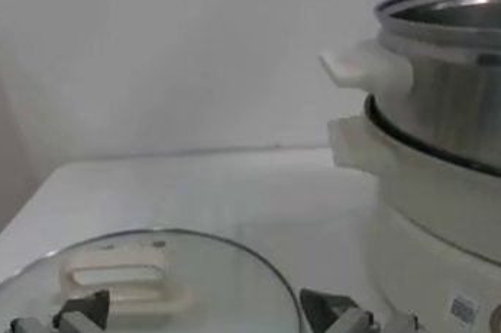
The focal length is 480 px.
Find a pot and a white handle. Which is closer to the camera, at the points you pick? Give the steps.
Pot: at (497, 68), depth ≈ 23.0 cm
White handle: at (368, 68), depth ≈ 29.2 cm
Comparison: 23.0 < 29.2
Answer: pot
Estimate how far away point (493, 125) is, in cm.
24.1
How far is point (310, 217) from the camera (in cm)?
51.2
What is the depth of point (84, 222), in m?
0.558
